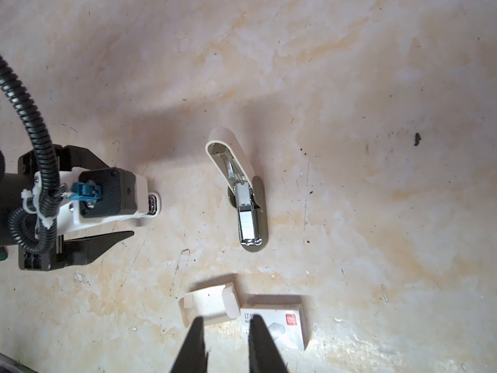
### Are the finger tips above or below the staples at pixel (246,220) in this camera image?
Below.

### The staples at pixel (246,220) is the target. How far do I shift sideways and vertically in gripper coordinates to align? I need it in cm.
Right by 2.3 cm; down by 4.0 cm.

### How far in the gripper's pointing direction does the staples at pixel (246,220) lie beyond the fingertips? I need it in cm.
~13.3 cm.

